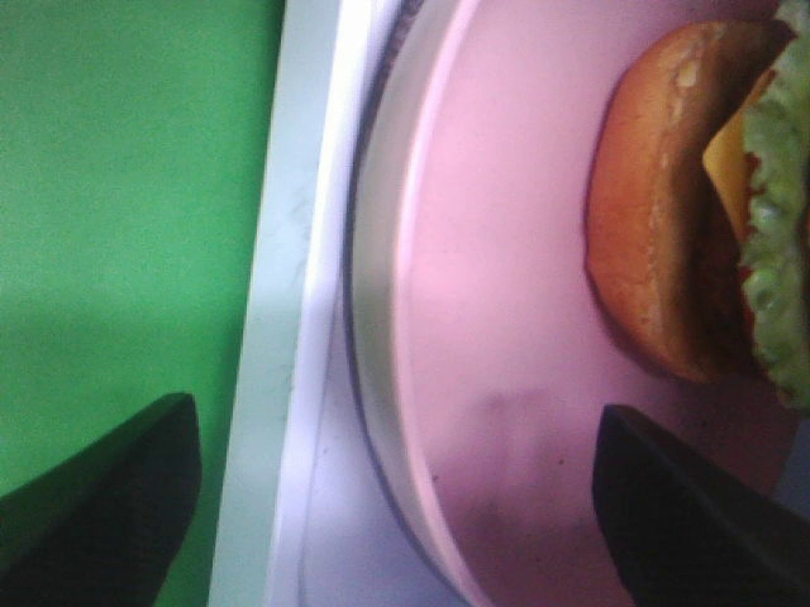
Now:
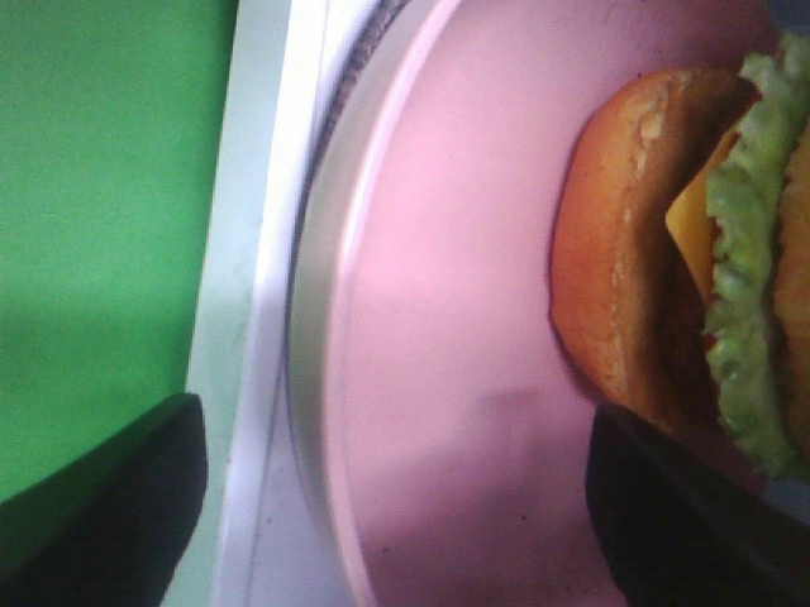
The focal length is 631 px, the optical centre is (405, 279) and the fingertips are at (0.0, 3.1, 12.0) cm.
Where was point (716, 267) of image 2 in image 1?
[753, 200]
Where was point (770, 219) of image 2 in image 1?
[805, 153]
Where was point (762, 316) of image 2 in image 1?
[795, 248]
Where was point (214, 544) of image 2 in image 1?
[275, 489]
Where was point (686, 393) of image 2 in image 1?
[718, 338]
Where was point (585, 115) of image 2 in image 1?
[621, 68]
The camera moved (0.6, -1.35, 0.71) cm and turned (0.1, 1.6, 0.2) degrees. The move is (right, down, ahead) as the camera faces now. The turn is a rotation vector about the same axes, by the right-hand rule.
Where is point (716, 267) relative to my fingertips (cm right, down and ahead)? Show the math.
Match in image 1: (753, 200)
Lens distortion: small
Corrected for the turn = (753, 200) rotated by (-0.1, -1.6, -0.2) degrees = (730, 201)
Disparity in y = 201 - 267 = -66 px
Pixels from centre = 201 - 279 = -78 px
Depth = (focal length * move down - pixels from centre * move ahead) / disparity = (631 * (-1.35) - (-78) * 0.71) / (-66) = (-851.85 - (-55.38)) / (-66) = -796.47 / (-66) = 12.1 cm
Right of the camera = (x - centre x) * depth / focal length = (716 - 405) * 12.1 / 631 = 6.0 cm
Down from the camera = (y - centre y) * depth / focal length = (267 - 279) * 12.1 / 631 = -0.2 cm
Offset = (right, down, depth) - fingertips = (6.0, -0.2, 12.1) - (0.0, 3.1, 12.0) = (6.0, -3.3, 0.1) cm
Would closing now pinch that exact spot? no
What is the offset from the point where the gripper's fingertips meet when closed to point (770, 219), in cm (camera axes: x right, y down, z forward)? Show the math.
Match in image 1: (805, 153)
Lens distortion: small
Corrected for the turn = (805, 153) rotated by (-0.1, -1.6, -0.2) degrees = (780, 155)
Disparity in y = 155 - 219 = -64 px
Pixels from centre = 155 - 279 = -124 px
Depth = (focal length * move down - pixels from centre * move ahead) / disparity = (631 * (-1.35) - (-124) * 0.71) / (-64) = (-851.85 - (-88.04)) / (-64) = -763.81 / (-64) = 11.9 cm
Right of the camera = (x - centre x) * depth / focal length = (770 - 405) * 11.9 / 631 = 6.9 cm
Down from the camera = (y - centre y) * depth / focal length = (219 - 279) * 11.9 / 631 = -1.1 cm
Offset = (right, down, depth) - fingertips = (6.9, -1.1, 11.9) - (0.0, 3.1, 12.0) = (6.9, -4.2, -0.1) cm
Would closing now pinch that exact spot? no
